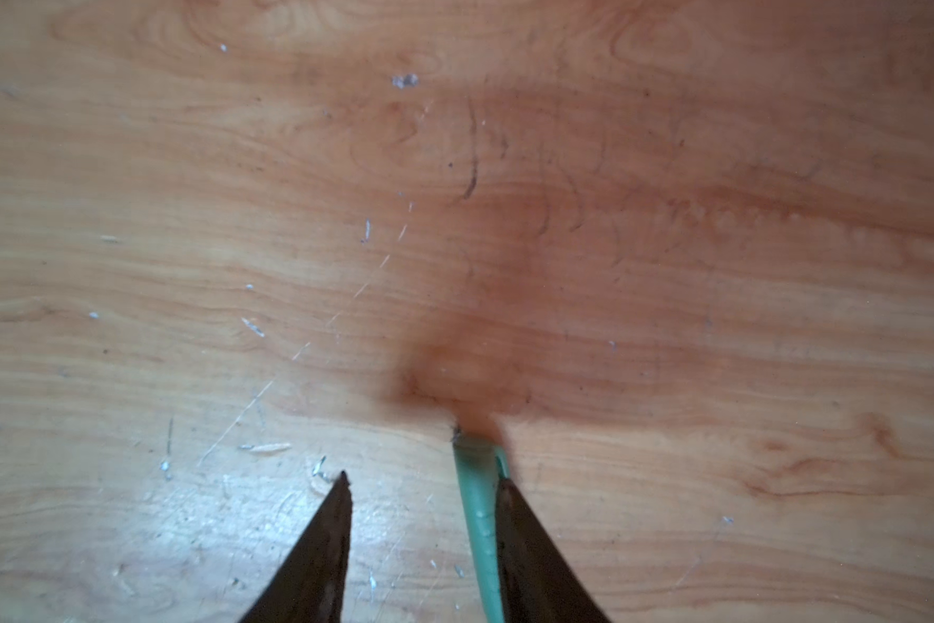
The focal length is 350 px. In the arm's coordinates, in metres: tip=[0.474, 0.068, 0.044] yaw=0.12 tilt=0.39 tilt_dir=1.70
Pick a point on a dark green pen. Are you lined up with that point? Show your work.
Dark green pen: pixel (476, 500)
Going straight down, the gripper lands at: (420, 450)
Gap right in the picture ≈ 0.018 m
Gap up in the picture ≈ -0.012 m
Picture right, in the arm's axes = (cos(yaw), sin(yaw)) = (cos(0.12), sin(0.12)) = (0.993, 0.120)
Picture up, in the arm's axes = (-sin(yaw), cos(yaw)) = (-0.120, 0.993)
Move = gap right · picture right + gap up · picture up = 0.018 · (0.993, 0.120) + (-0.012) · (-0.120, 0.993) = (0.019, -0.010) m
Target = tip + move = (0.474, 0.068) + (0.019, -0.010) = (0.493, 0.058) m
Distance to move = √(0.019² + (-0.010)²) = 0.021 m
Lined up (within 0.02 m)? 0.021 ≥ 0.02, so no
